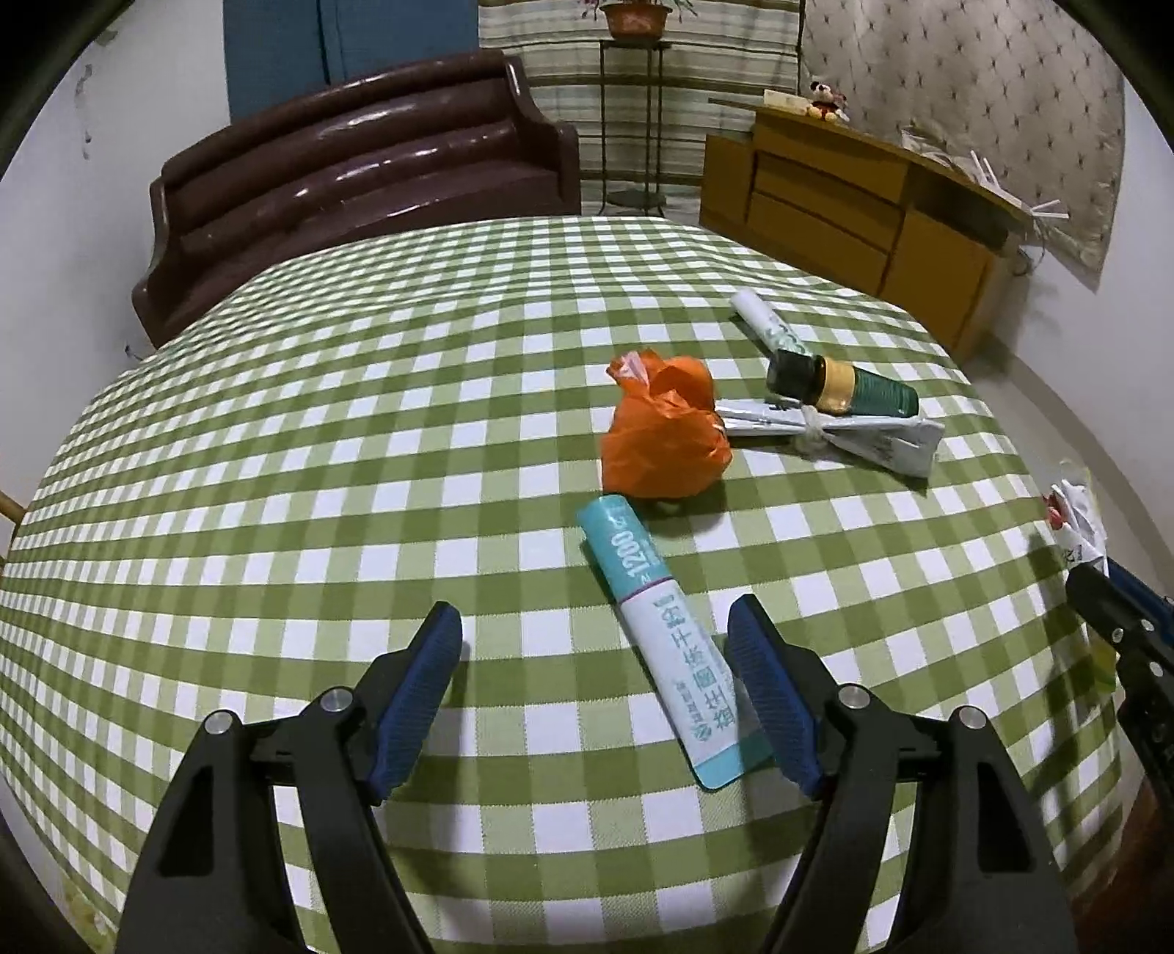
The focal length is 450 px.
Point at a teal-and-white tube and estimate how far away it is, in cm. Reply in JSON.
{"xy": [711, 717], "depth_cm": 9.8}
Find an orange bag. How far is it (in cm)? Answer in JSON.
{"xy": [666, 445], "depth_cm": 12.2}
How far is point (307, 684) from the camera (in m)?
0.11
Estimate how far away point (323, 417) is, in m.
0.18
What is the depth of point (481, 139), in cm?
142.8
